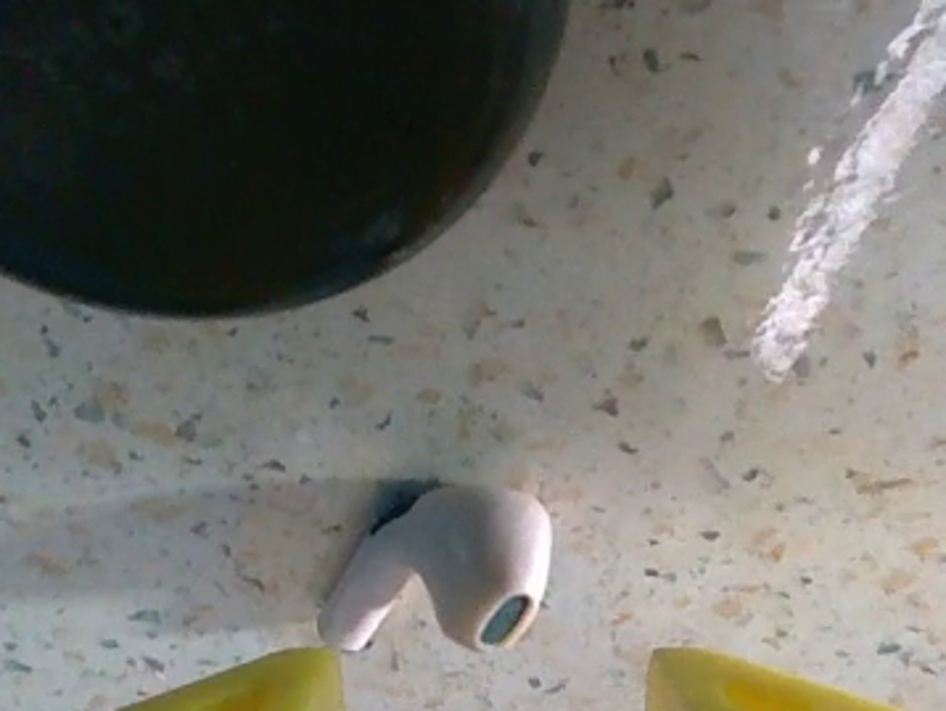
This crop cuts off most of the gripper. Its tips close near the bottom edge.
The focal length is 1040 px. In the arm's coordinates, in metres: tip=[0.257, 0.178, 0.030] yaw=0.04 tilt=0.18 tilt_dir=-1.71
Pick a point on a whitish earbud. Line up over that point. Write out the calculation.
Whitish earbud: at (479, 543)
Going straight down, the gripper lands at: (496, 638)
Gap right in the image ≈ -0.002 m
Gap up in the image ≈ 0.006 m
Image right, in the arm's axes = (cos(yaw), sin(yaw)) = (cos(0.04), sin(0.04)) = (0.999, 0.040)
Image up, in the arm's axes = (-sin(yaw), cos(yaw)) = (-0.040, 0.999)
Move = gap right × image right + gap up × image up = -0.002 × (0.999, 0.040) + 0.006 × (-0.040, 0.999) = (-0.002, 0.006) m
New position = tip + move = (0.257, 0.178) + (-0.002, 0.006) = (0.255, 0.184) m
Distance to move = √((-0.002)² + 0.006²) = 0.006 m
Lined up to begin with (within 0.02 m)? 0.006 < 0.02, so yes
